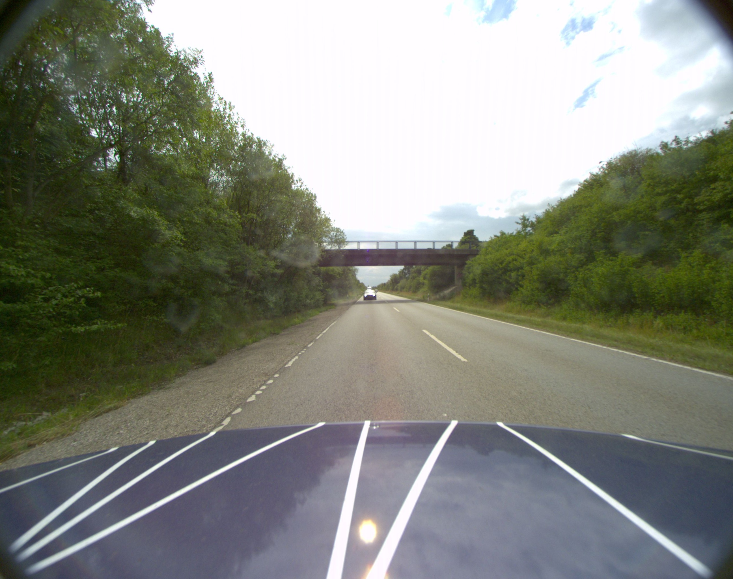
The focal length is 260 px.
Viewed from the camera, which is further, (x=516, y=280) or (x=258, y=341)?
(x=516, y=280)

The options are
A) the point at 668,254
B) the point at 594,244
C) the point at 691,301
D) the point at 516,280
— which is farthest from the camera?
the point at 516,280

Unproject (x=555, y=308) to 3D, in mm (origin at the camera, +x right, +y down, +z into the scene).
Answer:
(10058, 879, 13776)

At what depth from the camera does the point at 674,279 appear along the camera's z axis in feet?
29.5

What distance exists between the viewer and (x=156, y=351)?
7100 mm

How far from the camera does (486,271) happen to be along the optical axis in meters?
21.4

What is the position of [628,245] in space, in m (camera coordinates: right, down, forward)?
(12.76, -2.28, 12.59)

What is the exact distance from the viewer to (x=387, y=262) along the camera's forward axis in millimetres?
33903

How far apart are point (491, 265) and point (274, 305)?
16859 millimetres

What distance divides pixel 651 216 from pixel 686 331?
7.83 metres

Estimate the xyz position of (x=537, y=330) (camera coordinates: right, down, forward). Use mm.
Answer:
(6327, 1412, 9610)

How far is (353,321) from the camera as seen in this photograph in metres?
13.5

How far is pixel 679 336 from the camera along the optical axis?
7730 millimetres

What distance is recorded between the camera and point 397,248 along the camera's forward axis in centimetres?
3255

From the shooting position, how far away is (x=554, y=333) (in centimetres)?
897

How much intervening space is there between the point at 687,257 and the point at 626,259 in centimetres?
241

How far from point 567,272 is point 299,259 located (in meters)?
17.2

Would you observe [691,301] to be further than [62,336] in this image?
Yes

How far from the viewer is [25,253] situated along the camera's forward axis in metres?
4.68

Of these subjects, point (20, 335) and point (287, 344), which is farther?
point (287, 344)

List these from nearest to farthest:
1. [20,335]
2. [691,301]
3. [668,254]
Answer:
[20,335] < [691,301] < [668,254]

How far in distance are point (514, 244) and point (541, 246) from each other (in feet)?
8.03

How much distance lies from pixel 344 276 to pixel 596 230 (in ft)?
128
